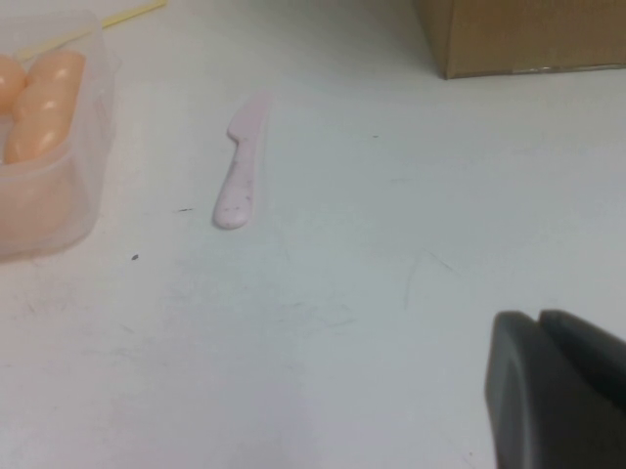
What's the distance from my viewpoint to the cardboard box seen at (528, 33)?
The range from the camera to the cardboard box seen at (528, 33) is 42.3cm.
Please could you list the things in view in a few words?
Knife, clear container with orange rounded items, brown box, yellow stick, dark gripper
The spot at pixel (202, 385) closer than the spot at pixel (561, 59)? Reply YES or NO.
YES.
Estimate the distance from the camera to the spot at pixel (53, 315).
In camera coordinates, the spot at pixel (53, 315) has a depth of 30.4cm.
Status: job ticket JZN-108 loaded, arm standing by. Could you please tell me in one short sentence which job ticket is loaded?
The loaded job ticket is JZN-108.
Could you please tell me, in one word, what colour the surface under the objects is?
White
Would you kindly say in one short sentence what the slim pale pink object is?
It is a plastic knife.
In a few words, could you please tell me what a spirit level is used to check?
Whether a surface is level
